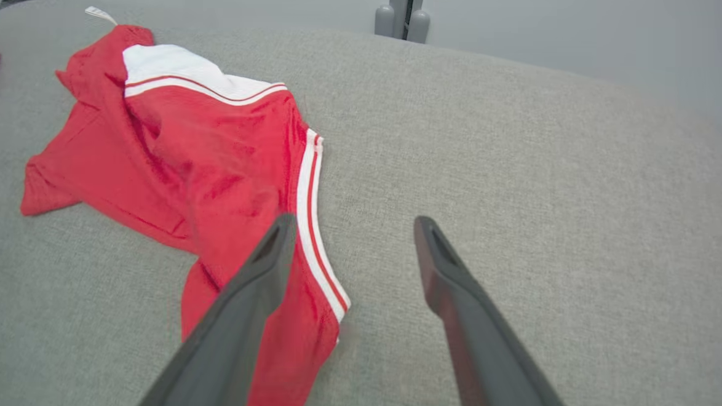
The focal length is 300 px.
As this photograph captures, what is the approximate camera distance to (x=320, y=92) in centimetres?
31.0

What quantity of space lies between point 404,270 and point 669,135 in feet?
1.057

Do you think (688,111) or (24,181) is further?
(688,111)

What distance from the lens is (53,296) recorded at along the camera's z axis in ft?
0.728

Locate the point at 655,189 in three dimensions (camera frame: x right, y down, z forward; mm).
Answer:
(271, -12, 268)

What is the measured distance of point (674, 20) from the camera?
472 mm

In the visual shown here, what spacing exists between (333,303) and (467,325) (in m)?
0.146

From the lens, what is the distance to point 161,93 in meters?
0.254

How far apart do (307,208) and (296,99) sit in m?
0.130

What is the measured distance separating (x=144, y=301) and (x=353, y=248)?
161mm

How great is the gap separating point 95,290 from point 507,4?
705mm

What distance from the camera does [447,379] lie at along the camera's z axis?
20.1cm

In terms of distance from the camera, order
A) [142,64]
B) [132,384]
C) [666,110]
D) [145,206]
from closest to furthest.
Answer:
[132,384] → [145,206] → [142,64] → [666,110]

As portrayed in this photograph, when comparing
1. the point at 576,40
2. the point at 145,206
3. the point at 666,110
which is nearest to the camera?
the point at 145,206

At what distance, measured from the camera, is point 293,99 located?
11.45 inches

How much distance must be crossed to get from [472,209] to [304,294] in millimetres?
151

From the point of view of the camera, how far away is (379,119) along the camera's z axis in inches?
11.58

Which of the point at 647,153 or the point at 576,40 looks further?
the point at 576,40

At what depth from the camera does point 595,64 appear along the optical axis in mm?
575

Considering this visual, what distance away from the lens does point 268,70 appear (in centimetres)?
32.7

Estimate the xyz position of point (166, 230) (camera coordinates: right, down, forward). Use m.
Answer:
(-0.149, 0.021, 0.228)

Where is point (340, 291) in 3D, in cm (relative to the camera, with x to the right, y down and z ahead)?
(-1.5, 6.2, 21.2)

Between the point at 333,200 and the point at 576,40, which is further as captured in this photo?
the point at 576,40
